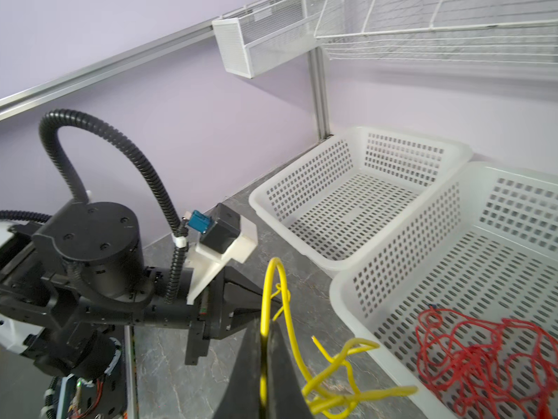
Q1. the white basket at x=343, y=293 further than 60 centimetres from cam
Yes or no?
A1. no

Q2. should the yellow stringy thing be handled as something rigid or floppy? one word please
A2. floppy

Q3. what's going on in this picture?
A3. a gripper holds a yellow stringy bundle near two white plastic baskets, one empty and one with red stringy stuff in it, with another robot arm on the left.

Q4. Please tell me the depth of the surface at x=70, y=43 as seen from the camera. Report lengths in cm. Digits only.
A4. 41.7

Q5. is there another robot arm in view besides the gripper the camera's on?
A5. yes, on the left

